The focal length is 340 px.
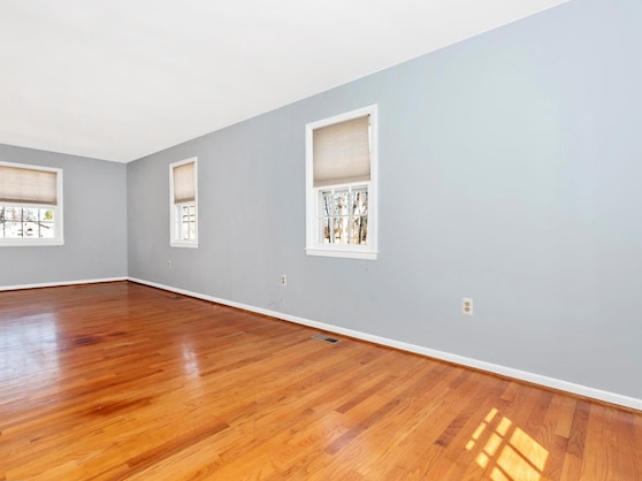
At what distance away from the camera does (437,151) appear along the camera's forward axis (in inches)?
111

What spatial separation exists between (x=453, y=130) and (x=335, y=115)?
1.26m

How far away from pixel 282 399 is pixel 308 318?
1670 millimetres

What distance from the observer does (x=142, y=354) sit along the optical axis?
110 inches

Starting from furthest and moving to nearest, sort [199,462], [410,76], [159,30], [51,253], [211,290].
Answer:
[51,253] → [211,290] → [410,76] → [159,30] → [199,462]

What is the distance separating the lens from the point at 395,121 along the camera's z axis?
306 centimetres

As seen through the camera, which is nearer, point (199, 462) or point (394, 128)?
point (199, 462)

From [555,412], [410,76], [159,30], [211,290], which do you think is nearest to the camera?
[555,412]

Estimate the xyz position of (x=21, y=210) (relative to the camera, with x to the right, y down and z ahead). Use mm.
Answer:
(-5365, -543, 5704)

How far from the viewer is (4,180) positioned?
544 cm

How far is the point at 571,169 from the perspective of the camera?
7.51ft

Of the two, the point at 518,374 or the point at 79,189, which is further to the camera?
the point at 79,189

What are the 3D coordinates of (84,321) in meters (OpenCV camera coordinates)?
(-2.76, 0.94, 3.77)

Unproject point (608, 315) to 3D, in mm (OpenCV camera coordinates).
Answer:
(1772, 466, 2190)

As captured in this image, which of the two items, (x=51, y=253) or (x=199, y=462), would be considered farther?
(x=51, y=253)

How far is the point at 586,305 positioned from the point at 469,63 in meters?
1.93

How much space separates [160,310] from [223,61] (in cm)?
320

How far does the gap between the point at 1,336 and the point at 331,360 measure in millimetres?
3254

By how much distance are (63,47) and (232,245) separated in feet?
9.00

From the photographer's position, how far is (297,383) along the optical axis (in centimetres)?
233

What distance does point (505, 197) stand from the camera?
2.53 meters

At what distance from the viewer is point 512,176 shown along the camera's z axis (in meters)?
2.50

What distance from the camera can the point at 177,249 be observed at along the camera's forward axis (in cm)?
564
